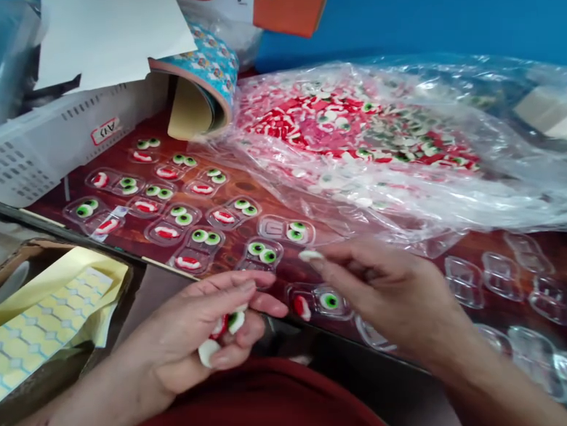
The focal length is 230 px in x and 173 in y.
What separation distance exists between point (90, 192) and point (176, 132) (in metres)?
0.188

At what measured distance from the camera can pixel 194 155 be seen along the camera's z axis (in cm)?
33.5

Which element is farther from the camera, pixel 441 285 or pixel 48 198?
pixel 48 198

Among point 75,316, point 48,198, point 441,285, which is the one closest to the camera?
point 441,285

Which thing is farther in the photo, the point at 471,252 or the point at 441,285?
the point at 471,252

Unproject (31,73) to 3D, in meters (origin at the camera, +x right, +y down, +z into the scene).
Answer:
(-0.309, -0.232, 0.194)

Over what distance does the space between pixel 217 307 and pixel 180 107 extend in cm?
42.4

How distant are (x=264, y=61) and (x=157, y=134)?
368 millimetres

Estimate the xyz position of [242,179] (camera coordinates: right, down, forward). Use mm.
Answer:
(-65, -71, 352)

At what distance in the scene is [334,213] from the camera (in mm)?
355

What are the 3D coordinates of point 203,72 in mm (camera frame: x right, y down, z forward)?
(-102, -245, 265)

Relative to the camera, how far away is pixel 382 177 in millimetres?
393

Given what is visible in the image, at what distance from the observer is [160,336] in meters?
0.152

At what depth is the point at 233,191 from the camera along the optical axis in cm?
33.4

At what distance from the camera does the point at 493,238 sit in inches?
18.04

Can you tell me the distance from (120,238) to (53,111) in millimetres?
191

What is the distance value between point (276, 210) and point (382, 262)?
17.9cm

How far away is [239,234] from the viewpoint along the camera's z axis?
0.996ft

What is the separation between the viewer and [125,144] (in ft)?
1.000

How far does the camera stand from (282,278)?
29.3 centimetres

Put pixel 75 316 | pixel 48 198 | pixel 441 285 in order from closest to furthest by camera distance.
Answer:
pixel 441 285 → pixel 48 198 → pixel 75 316

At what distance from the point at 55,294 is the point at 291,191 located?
1.826 ft
